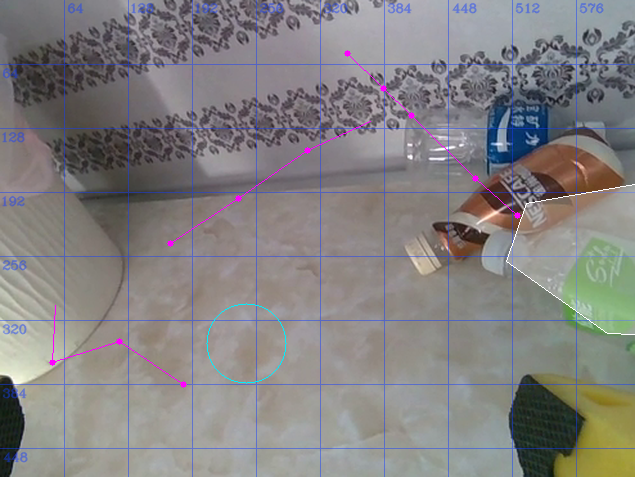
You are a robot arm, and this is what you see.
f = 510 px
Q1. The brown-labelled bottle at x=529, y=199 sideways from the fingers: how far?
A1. right by 196 millimetres

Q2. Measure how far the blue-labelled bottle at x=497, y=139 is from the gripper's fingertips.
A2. ~397 millimetres

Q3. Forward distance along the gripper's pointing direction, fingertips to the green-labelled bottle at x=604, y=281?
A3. ~179 millimetres

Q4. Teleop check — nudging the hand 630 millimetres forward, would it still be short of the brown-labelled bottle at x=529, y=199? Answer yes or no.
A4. no

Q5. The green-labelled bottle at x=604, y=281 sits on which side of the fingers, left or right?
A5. right

